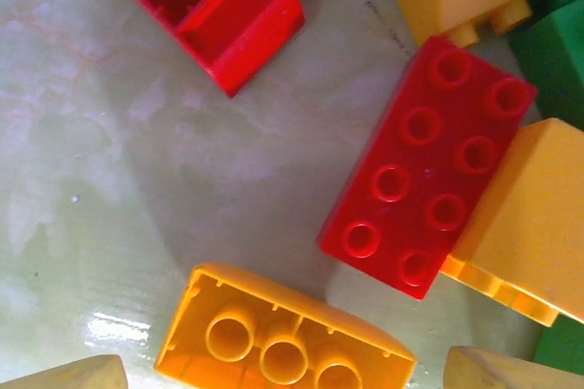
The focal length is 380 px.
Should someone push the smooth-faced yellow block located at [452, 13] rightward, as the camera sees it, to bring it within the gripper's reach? no
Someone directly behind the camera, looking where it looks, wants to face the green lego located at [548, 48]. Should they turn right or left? right
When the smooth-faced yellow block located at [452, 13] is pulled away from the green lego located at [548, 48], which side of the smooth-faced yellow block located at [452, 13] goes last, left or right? right
